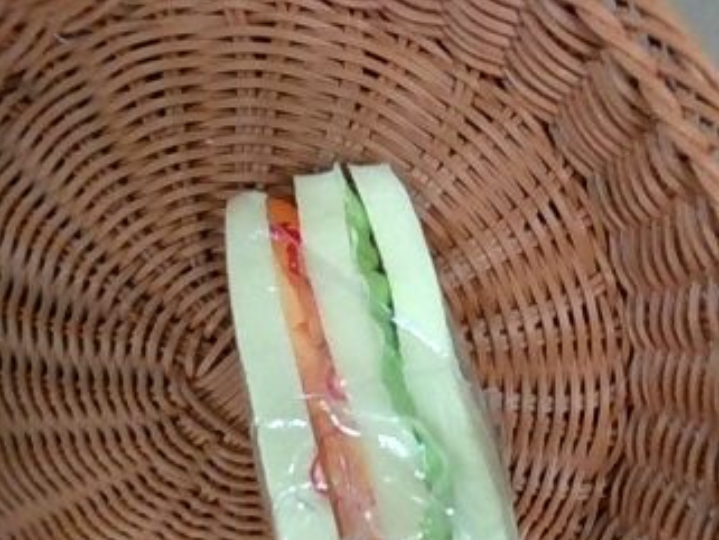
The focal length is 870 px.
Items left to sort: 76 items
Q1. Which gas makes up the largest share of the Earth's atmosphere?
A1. Nitrogen

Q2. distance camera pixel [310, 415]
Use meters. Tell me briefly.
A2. Pixel [310, 415] sits about 0.187 metres away.

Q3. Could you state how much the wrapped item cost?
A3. The photo does not show its price.

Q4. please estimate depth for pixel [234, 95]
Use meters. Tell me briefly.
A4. 0.254 metres from the camera.

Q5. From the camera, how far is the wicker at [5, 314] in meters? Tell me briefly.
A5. I'd say 0.273 metres.

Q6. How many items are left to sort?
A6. 76 items

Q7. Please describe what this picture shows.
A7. The picture shows what appears to be a sandwich with orange and green fillings, wrapped in clear plastic and lying in a brown woven basket.

